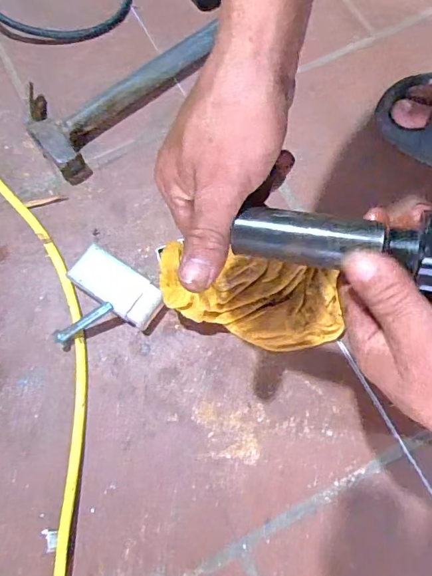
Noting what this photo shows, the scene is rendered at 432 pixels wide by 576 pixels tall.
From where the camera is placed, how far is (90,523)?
0.387 metres

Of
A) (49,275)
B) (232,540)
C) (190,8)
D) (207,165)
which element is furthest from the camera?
(190,8)

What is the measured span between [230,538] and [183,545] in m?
0.041

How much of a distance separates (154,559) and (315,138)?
442 millimetres

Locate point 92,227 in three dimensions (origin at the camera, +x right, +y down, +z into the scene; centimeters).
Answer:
(-13.0, -6.3, 46.8)

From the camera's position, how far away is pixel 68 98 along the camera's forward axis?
1.709 ft

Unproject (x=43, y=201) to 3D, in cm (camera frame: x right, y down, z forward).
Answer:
(-18.3, -9.1, 47.5)

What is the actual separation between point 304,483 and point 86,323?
24.4 cm

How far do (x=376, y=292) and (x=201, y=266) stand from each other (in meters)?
0.091

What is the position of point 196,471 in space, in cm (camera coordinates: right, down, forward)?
(-1.7, 16.3, 39.6)

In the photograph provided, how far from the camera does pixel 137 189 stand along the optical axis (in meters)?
0.484

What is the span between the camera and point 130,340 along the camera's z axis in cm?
43.4

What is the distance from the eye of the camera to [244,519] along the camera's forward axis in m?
0.387

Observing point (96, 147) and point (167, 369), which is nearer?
point (167, 369)

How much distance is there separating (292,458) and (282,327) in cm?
11.7

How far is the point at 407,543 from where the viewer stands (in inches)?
14.99

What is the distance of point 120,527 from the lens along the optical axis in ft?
1.267

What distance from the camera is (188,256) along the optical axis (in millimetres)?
247

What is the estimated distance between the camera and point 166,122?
1.690 ft

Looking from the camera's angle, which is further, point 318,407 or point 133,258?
point 133,258

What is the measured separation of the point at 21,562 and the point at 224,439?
203mm

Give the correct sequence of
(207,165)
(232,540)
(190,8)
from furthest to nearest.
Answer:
(190,8) > (232,540) > (207,165)

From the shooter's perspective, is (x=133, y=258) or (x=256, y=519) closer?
(x=256, y=519)
